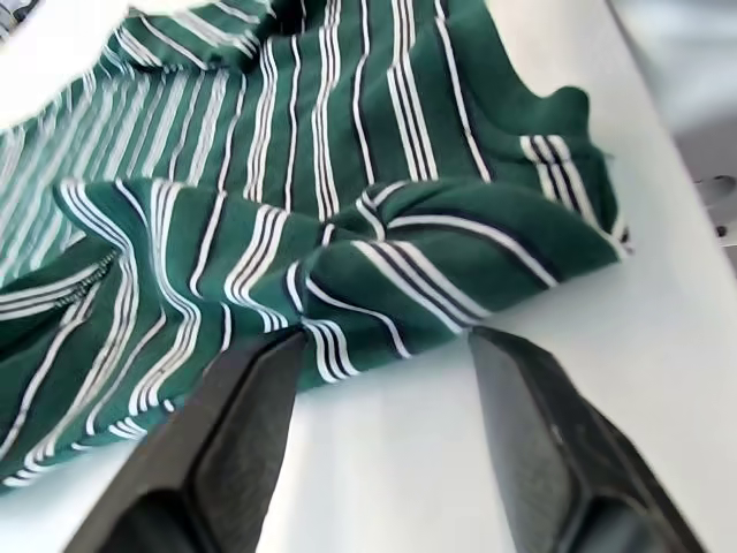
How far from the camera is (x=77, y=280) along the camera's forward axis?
0.550ft

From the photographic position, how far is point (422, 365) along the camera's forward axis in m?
0.11

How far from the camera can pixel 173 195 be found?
130 mm

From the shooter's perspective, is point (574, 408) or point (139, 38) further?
point (139, 38)

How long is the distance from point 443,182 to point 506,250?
2.8 cm

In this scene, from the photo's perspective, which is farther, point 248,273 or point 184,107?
point 184,107

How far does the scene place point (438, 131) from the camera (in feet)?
0.41

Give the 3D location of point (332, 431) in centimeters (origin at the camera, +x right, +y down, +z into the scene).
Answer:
(-1.5, 4.3, 11.5)

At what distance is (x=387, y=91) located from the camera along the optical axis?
0.13 meters

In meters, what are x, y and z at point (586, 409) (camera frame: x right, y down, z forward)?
(0.037, 0.019, 0.061)

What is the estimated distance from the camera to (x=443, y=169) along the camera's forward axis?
12.0 centimetres

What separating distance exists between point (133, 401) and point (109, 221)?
78 millimetres

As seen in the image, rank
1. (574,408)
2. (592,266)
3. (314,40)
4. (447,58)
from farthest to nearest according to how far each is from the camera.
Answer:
(314,40)
(447,58)
(592,266)
(574,408)

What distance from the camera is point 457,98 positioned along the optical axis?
4.88 inches

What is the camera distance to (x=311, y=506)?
0.11 metres

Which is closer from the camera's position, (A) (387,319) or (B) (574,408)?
(B) (574,408)

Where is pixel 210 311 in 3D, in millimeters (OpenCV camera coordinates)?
(-62, 4, 130)

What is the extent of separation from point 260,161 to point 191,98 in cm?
10.4

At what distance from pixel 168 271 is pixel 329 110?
0.09 metres

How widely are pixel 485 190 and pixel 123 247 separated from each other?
0.514 feet

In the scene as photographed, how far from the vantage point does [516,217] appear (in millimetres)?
87

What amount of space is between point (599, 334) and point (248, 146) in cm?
16.7

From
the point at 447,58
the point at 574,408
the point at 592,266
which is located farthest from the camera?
the point at 447,58
